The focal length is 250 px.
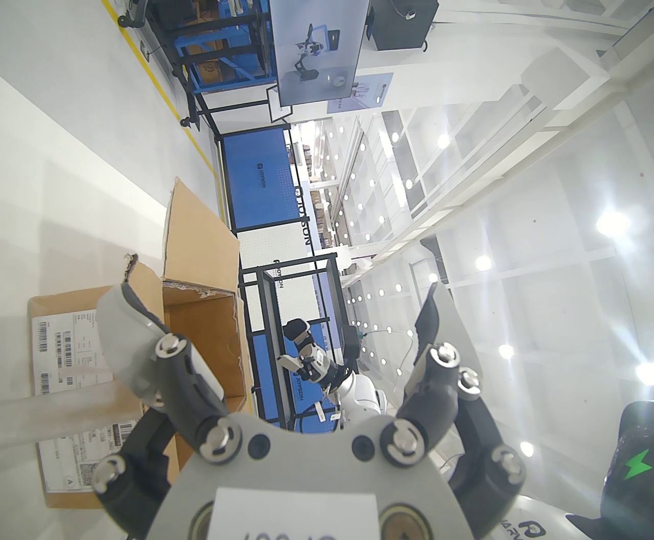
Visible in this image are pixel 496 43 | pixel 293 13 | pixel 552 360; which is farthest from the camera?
pixel 552 360

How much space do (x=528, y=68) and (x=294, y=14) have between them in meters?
4.073

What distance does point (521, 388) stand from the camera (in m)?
4.041

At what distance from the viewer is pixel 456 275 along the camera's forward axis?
4.554m

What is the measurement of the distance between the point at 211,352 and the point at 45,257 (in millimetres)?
339

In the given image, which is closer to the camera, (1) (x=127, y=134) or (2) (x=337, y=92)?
(1) (x=127, y=134)

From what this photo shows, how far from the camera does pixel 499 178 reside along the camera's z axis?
4221mm

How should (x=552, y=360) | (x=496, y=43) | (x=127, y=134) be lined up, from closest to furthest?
(x=127, y=134), (x=496, y=43), (x=552, y=360)

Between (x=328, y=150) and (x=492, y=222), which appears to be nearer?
(x=492, y=222)

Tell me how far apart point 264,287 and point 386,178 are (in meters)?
4.616

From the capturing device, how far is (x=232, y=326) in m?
0.547

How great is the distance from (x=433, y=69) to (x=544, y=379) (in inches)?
203.92

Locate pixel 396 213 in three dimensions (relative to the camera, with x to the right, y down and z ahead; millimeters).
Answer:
(1735, -1257, 5003)

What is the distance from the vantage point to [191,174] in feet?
8.130

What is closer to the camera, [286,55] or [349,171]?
[286,55]

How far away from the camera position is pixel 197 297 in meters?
0.524

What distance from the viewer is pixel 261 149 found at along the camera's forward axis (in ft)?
11.913

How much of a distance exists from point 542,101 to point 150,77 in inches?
206.26

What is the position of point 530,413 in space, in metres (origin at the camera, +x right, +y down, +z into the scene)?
(3.818, 2.423, 3.983)

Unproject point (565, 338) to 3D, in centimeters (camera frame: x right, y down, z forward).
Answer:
(413.2, 104.3, 370.4)

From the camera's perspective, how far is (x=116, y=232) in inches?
16.45

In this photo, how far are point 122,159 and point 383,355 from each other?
5.796 m

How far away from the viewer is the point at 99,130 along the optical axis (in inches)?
48.98
